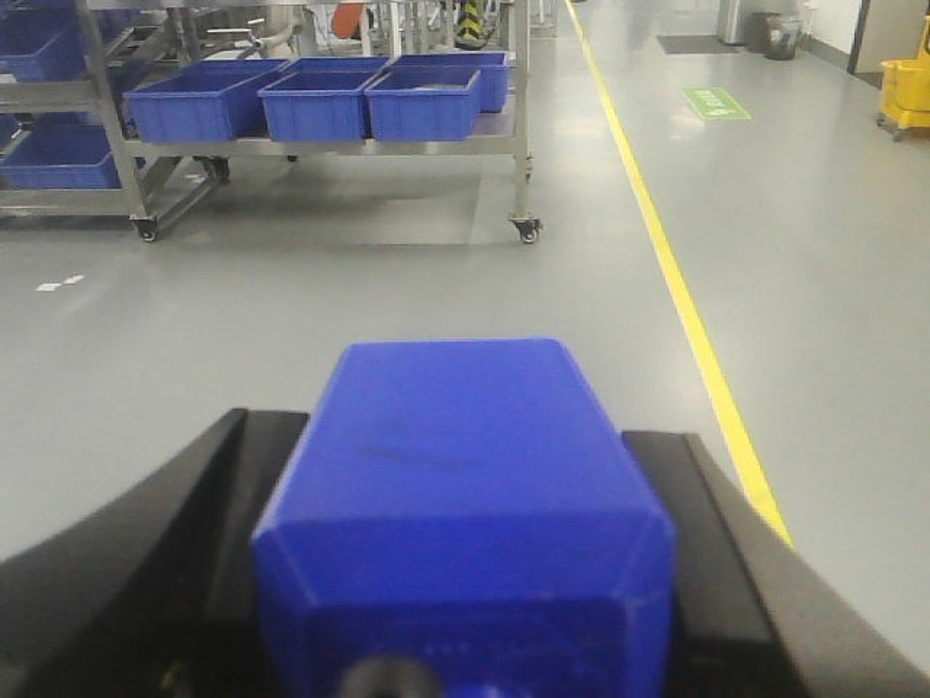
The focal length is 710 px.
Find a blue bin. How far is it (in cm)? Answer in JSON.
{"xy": [462, 522], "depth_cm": 7.5}
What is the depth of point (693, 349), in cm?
193.9
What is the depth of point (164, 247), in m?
2.71
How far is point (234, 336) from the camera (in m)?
2.14
